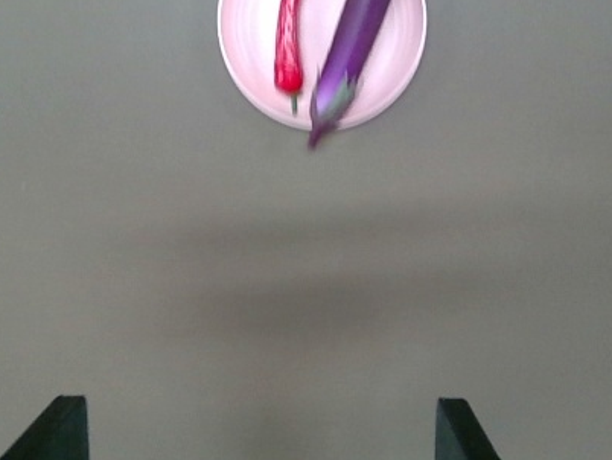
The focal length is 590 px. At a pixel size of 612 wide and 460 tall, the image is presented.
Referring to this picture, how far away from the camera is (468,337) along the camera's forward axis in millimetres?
649

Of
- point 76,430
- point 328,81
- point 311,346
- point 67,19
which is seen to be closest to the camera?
point 76,430

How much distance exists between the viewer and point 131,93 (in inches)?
23.22

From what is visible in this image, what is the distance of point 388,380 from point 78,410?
1.802ft

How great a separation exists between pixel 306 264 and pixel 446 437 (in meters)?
0.491

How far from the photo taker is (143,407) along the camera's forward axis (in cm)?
68.4

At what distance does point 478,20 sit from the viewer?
56.3 cm

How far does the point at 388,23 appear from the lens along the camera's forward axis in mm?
558

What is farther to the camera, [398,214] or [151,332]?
[151,332]

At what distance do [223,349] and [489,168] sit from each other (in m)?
0.346

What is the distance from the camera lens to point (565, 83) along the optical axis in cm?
57.5

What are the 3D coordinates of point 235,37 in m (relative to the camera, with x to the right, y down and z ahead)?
(-0.068, -0.186, 0.558)

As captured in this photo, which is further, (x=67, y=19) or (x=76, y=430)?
(x=67, y=19)

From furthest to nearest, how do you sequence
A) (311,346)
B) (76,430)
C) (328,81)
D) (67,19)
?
(311,346) > (67,19) > (328,81) > (76,430)

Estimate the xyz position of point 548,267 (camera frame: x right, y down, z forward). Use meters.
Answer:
(0.256, 0.039, 0.625)

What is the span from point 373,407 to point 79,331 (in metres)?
0.338

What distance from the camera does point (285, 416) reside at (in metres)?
0.681

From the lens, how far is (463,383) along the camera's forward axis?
0.663m

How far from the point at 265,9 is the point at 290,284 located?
283 mm

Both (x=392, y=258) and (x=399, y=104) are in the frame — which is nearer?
(x=399, y=104)

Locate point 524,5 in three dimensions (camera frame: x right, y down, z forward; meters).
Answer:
(0.212, -0.217, 0.557)

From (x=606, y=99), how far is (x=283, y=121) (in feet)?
1.055

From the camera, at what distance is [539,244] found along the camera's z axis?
619mm
